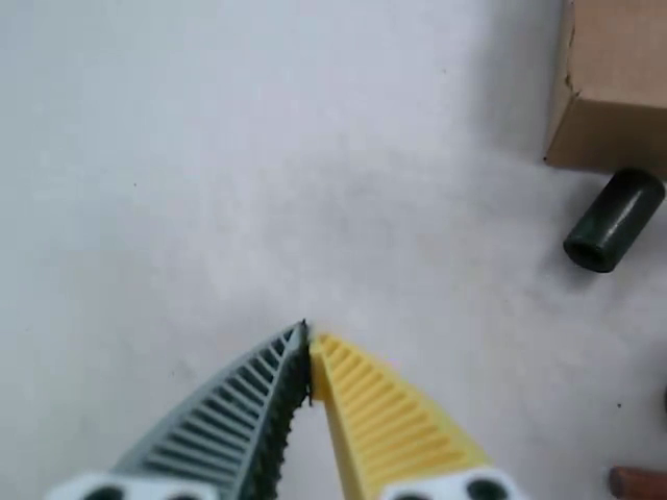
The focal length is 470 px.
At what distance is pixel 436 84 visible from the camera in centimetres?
22.3

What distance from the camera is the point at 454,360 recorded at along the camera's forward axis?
0.17 metres

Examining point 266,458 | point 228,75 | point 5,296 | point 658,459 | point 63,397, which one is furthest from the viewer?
point 228,75

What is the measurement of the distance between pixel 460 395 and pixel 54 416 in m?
0.15

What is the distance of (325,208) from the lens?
0.668ft

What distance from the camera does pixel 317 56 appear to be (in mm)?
243

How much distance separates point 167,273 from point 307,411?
0.09 metres

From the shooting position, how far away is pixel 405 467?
8.2cm

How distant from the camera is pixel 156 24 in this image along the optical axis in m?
0.27

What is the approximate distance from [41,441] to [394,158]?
18.1 centimetres

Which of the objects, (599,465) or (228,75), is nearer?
(599,465)

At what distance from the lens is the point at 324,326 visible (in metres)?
0.18

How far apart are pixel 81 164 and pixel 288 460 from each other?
0.18 metres

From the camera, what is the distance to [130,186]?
0.738 ft

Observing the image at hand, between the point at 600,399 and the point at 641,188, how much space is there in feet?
0.25

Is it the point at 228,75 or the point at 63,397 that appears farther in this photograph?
the point at 228,75

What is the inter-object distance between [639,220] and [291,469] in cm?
14.8

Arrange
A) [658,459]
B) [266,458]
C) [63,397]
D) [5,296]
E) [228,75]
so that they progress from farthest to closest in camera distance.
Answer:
[228,75] → [5,296] → [63,397] → [658,459] → [266,458]

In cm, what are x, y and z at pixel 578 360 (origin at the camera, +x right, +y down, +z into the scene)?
(8.4, 3.8, 16.3)

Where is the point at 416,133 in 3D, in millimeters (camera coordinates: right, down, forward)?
(37, -53, 213)

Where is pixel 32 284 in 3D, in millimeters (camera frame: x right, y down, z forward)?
(-134, 15, 210)

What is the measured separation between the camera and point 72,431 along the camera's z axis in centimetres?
17.9

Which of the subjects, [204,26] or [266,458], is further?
[204,26]
